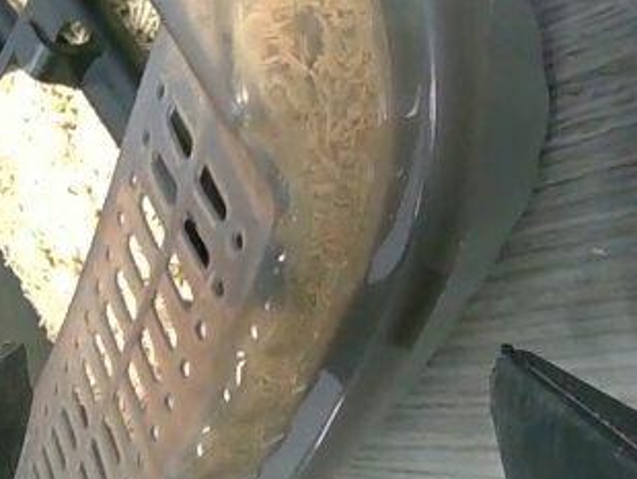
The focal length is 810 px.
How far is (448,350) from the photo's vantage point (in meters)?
0.20

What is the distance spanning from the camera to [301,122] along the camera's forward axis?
0.11m

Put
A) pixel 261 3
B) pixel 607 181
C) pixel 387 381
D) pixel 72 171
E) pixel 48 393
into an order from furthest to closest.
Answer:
pixel 72 171
pixel 48 393
pixel 607 181
pixel 387 381
pixel 261 3

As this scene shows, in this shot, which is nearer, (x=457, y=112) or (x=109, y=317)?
(x=457, y=112)

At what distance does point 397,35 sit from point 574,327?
0.09m

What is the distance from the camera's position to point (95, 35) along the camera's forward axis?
0.23 meters

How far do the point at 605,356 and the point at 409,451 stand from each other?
6.3 centimetres

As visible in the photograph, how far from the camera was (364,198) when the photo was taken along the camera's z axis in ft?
0.38

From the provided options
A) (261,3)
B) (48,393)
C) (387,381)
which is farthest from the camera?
(48,393)

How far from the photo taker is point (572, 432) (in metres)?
0.11

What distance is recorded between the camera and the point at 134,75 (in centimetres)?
22.8

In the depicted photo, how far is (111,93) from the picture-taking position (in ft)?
0.74

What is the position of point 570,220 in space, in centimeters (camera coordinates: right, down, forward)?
(5.2, -0.4, 17.1)

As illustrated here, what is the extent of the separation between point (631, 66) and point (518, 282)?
1.99 inches

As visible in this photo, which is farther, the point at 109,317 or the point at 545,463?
the point at 109,317

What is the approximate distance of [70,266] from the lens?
11.55 inches

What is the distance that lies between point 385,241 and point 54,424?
0.12 m

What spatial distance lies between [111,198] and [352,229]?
0.230 feet

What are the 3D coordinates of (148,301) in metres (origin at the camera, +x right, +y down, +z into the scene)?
(-0.033, 0.012, 0.156)

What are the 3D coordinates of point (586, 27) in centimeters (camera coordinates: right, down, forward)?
(5.3, -4.2, 16.5)

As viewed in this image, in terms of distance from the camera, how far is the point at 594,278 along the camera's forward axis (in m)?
0.17

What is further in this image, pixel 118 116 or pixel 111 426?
pixel 118 116
